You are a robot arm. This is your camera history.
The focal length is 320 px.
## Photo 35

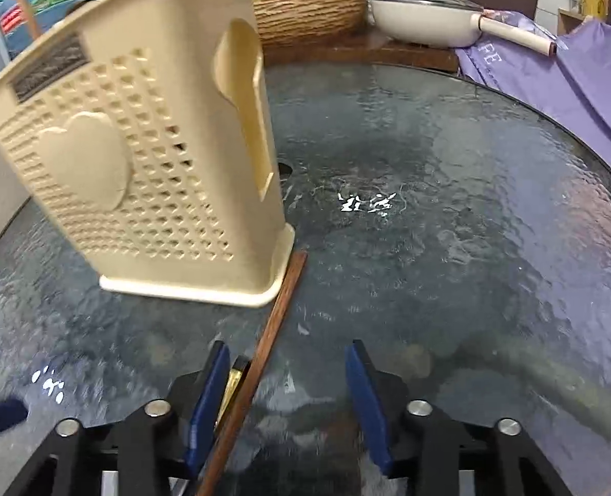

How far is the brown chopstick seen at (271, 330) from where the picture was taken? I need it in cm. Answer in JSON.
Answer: {"value_cm": 15.0}
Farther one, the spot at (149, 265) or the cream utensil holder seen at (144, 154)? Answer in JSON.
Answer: {"value": "spot at (149, 265)"}
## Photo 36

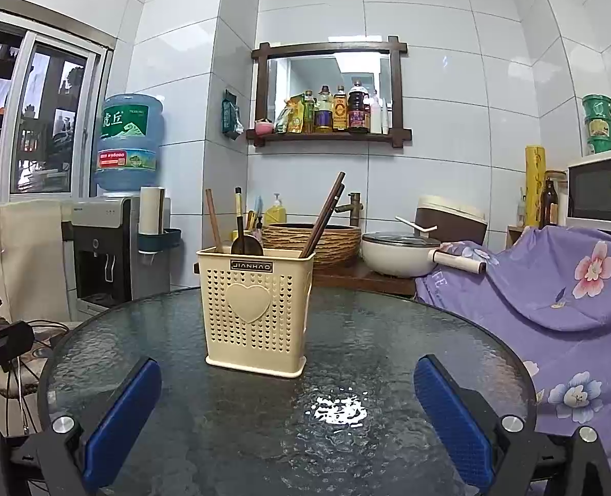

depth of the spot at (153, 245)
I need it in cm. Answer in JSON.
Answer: {"value_cm": 101.7}
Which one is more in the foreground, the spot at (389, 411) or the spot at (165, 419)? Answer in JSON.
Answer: {"value": "spot at (165, 419)"}
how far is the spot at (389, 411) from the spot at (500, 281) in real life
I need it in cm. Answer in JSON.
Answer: {"value_cm": 70.4}
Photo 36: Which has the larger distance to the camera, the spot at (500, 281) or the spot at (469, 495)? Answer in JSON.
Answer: {"value": "spot at (500, 281)"}
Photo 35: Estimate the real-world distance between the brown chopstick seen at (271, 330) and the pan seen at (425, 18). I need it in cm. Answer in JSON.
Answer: {"value_cm": 70.4}
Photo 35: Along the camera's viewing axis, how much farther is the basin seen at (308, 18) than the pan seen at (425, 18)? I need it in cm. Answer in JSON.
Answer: {"value_cm": 8.7}
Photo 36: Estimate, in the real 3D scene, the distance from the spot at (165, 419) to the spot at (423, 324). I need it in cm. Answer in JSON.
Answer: {"value_cm": 50.1}
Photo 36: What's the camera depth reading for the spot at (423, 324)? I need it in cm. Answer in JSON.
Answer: {"value_cm": 59.1}
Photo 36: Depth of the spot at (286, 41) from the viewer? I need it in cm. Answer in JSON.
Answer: {"value_cm": 142.8}
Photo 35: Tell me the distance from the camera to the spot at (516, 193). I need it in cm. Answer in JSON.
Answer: {"value_cm": 21.2}
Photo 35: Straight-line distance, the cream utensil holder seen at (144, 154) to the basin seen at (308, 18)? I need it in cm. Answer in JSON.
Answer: {"value_cm": 70.8}
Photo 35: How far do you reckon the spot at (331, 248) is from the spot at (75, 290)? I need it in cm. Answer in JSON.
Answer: {"value_cm": 19.4}
